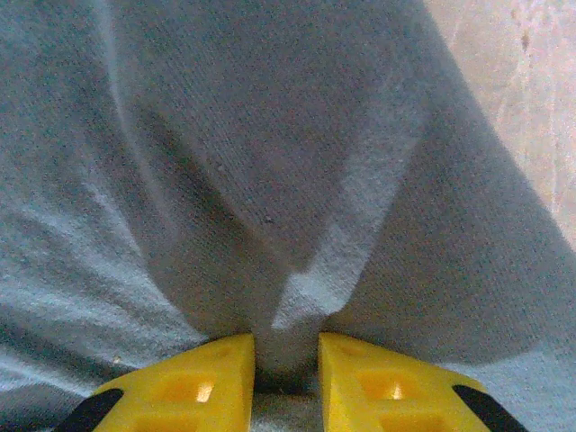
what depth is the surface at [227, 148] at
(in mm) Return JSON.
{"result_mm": 71}
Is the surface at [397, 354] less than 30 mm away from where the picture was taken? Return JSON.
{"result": false}
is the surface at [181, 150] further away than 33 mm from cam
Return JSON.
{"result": true}
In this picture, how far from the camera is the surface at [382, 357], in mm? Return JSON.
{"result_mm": 74}
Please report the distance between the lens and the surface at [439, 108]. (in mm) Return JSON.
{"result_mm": 67}
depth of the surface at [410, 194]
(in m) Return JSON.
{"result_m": 0.075}
